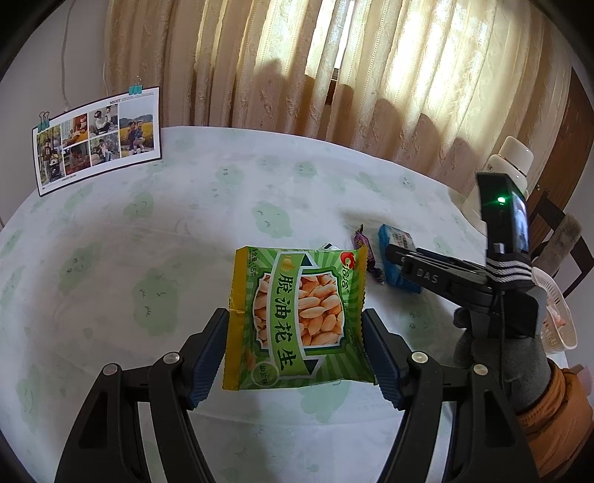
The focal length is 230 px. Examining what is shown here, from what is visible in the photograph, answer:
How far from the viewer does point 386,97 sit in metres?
0.72

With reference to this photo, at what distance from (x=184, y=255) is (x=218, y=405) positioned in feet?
0.48

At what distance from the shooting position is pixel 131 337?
0.14 m

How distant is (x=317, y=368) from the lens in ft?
0.32

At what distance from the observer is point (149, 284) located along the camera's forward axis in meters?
0.18

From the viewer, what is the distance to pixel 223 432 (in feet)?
0.37

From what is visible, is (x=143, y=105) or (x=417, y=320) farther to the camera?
(x=143, y=105)

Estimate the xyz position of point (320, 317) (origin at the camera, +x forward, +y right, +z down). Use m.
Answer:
(0.108, 0.012, 0.032)

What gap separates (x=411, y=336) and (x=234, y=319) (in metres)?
0.18

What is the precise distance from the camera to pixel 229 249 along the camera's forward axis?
22.9cm

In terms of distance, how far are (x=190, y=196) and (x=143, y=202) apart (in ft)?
0.23

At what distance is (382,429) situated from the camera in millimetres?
129

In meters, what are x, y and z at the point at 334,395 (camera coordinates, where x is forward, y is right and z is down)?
(0.147, 0.029, 0.109)

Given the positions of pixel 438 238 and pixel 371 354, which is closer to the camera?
pixel 371 354

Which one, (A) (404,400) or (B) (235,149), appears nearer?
(A) (404,400)

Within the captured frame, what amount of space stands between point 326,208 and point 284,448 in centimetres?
28.4

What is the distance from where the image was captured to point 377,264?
10.07 inches

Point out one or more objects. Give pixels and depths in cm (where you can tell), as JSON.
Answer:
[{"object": "photo card", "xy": [97, 137]}, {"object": "blue pack", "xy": [397, 242]}, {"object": "green peanut bag", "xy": [300, 316], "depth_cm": 10.8}, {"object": "white basket", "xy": [553, 312]}]
